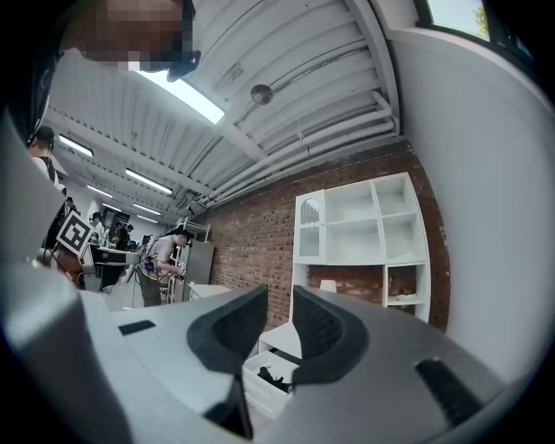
Quick one: the point at 347,270 nearer the lens than the point at 258,173? (Y/N)

Y

between the point at 230,234 and the point at 378,117 which is further from camera

point at 230,234

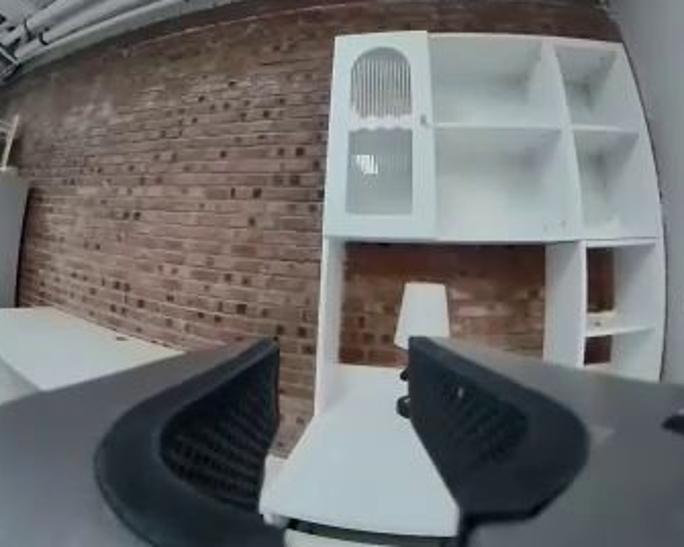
Quick one: the point at 376,264 nearer the lens than the point at 350,162? (Y/N)

N

between the point at 599,241 and the point at 415,272 which is further from camera

point at 415,272

